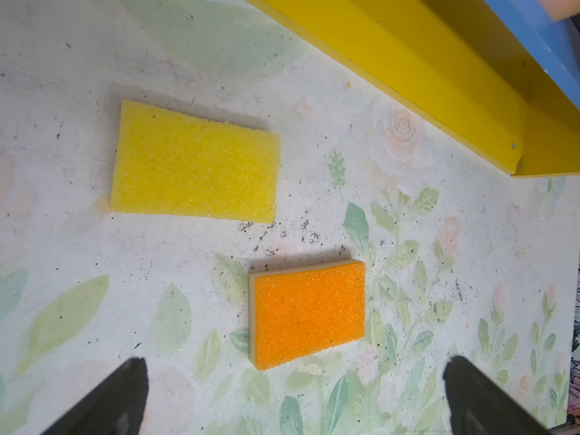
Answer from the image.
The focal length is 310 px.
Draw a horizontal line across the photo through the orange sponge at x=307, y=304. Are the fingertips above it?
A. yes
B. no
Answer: B. no
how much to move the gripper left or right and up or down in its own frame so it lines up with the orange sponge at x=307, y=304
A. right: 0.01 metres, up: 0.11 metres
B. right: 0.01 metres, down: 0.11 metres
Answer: B. right: 0.01 metres, down: 0.11 metres
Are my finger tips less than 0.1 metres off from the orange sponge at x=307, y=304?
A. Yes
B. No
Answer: B. No
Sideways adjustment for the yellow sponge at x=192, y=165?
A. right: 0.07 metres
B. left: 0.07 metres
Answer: B. left: 0.07 metres
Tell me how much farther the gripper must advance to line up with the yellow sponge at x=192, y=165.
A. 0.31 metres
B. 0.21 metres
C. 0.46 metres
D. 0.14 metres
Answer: D. 0.14 metres
